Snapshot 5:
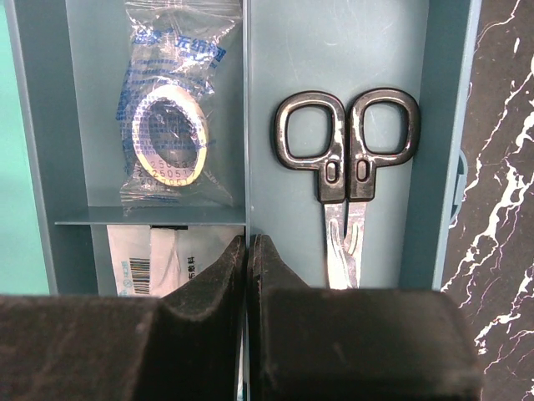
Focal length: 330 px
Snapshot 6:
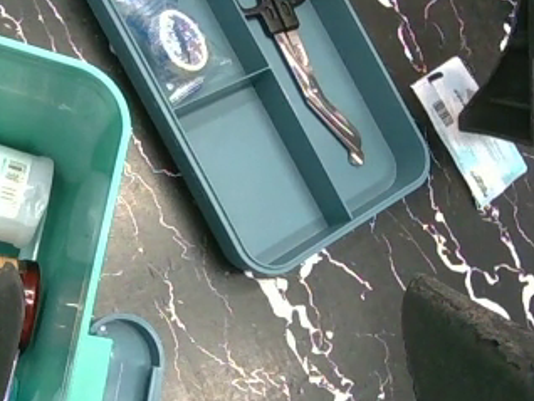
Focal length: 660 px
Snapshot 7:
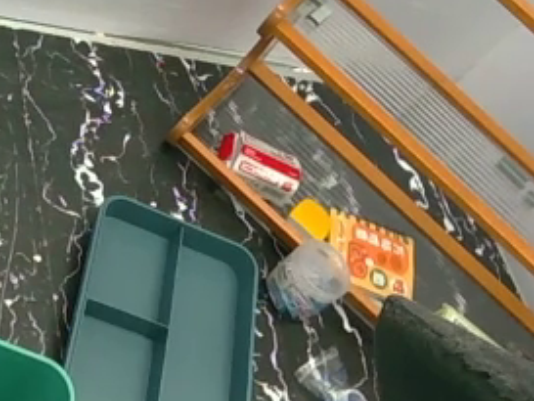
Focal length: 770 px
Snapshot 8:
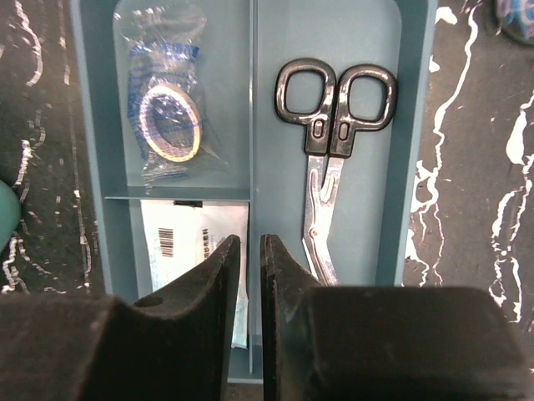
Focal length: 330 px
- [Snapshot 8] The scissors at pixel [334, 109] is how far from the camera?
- 170 millimeters from the camera.
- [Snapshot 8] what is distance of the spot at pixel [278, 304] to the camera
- 68 millimeters from the camera.
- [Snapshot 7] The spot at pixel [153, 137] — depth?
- Looks like 751 millimeters.
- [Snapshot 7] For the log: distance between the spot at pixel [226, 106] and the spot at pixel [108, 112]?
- That's roughly 148 millimeters.
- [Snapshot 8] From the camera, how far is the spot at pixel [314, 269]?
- Looks like 196 millimeters.
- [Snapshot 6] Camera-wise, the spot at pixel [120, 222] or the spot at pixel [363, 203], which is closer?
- The spot at pixel [120, 222] is nearer the lens.
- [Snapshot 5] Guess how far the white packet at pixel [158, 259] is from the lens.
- Close to 143 millimeters.
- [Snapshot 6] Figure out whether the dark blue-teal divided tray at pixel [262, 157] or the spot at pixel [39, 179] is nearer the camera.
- The spot at pixel [39, 179] is closest.
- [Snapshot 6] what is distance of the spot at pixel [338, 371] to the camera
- The spot at pixel [338, 371] sits about 397 millimeters away.
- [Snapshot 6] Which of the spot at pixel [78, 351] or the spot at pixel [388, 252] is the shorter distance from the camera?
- The spot at pixel [78, 351].
